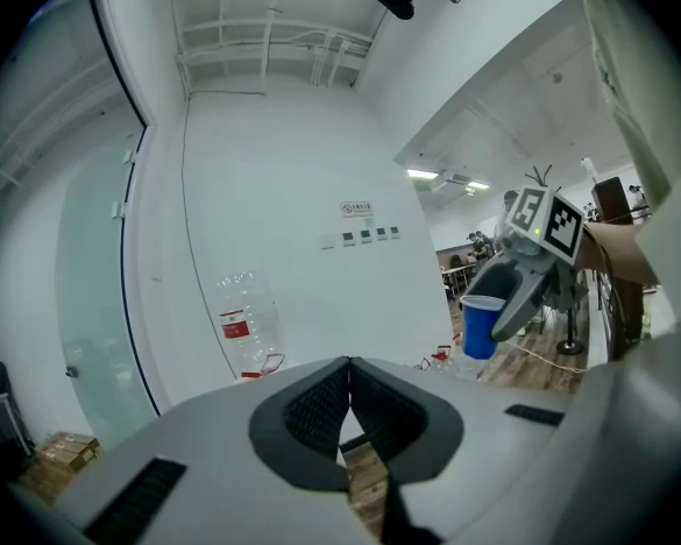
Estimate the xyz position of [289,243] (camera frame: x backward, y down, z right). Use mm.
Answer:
(-1013, -170, -304)

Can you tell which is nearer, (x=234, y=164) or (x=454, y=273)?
(x=234, y=164)

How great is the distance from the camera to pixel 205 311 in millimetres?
797

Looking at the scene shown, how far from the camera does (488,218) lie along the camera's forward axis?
14.968 ft

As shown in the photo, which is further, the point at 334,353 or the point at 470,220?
the point at 470,220

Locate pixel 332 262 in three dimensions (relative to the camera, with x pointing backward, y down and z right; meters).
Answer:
(-1.085, -0.062, -0.051)

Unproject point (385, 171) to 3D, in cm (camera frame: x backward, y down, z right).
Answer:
(-135.6, -86.2, 38.6)

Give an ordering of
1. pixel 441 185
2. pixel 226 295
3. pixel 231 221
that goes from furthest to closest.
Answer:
pixel 441 185, pixel 231 221, pixel 226 295

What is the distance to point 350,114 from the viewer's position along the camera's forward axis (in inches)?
53.26

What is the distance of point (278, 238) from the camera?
99.8 cm

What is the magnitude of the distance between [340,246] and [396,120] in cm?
130.6

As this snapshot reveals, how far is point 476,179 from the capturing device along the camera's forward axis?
369.7 centimetres

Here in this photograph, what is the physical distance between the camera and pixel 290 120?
3.734 feet

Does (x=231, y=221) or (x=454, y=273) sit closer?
(x=231, y=221)

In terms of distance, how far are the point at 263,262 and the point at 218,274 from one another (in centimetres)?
26.3

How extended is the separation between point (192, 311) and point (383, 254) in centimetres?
123.3

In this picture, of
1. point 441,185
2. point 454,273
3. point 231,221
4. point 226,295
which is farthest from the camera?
point 454,273

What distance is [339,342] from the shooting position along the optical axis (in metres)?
1.021

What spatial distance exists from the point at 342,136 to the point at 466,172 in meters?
4.471

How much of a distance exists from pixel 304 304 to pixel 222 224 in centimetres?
67.5

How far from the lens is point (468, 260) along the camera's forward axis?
472.1 cm

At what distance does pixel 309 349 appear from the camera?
3.143ft

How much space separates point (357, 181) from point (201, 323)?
4.536ft
